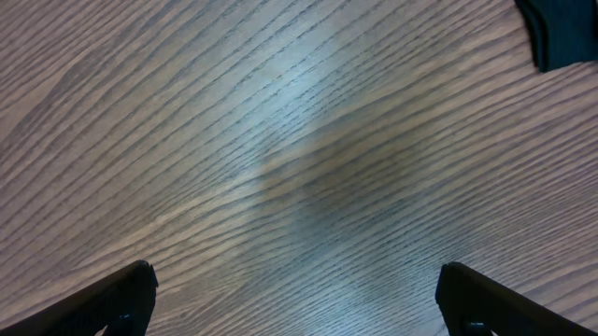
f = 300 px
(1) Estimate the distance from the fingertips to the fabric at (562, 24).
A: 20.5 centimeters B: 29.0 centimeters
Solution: A: 20.5 centimeters
